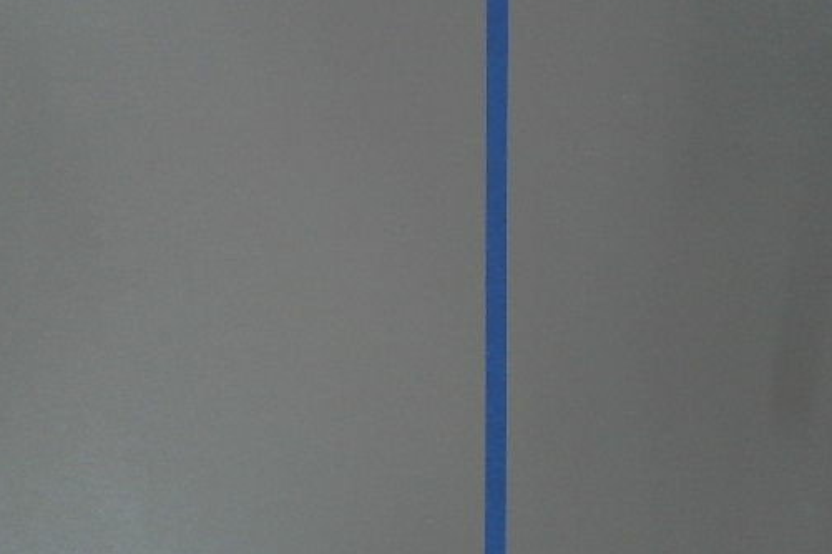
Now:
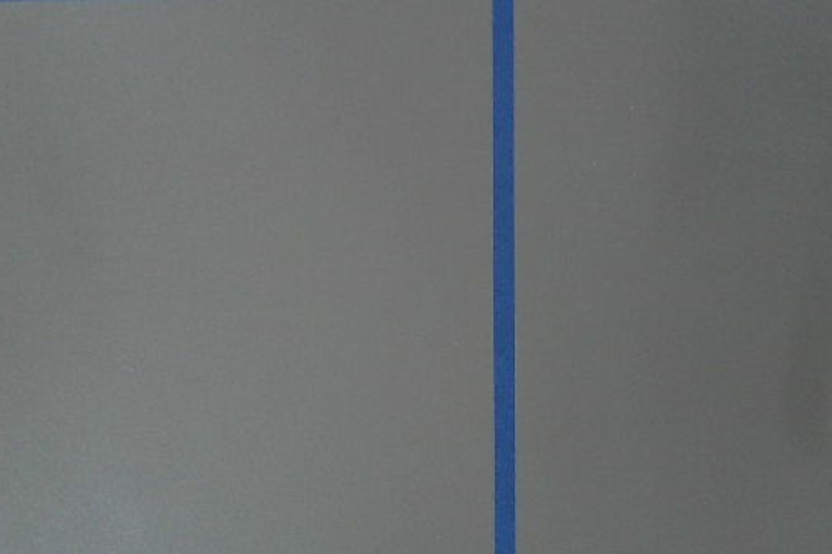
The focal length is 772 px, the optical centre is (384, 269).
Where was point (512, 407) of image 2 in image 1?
[503, 393]
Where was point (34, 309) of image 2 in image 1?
[30, 294]
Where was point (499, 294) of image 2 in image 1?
[491, 281]
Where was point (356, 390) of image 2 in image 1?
[349, 376]
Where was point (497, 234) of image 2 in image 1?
[490, 222]
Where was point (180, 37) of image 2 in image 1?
[176, 24]
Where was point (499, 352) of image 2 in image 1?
[491, 339]
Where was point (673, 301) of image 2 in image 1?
[663, 289]
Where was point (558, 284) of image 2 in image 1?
[550, 272]
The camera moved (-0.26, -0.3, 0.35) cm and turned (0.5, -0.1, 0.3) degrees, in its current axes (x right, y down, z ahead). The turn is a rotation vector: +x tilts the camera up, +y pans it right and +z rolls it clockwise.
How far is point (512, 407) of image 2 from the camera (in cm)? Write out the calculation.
In image 1: (503, 393)
Lens distortion: small
Corrected for the turn = (503, 393) rotated by (-0.5, 0.1, -0.3) degrees = (505, 399)
Disparity in y = 399 - 407 = -8 px, too small to triangulate
Estimated depth ≈ 36.8 cm
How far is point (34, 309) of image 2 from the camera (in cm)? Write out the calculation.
In image 1: (30, 294)
Lens distortion: small
Corrected for the turn = (30, 294) rotated by (-0.5, 0.1, -0.3) degrees = (32, 303)
Disparity in y = 303 - 309 = -6 px, too small to triangulate
Estimated depth ≈ 37.5 cm
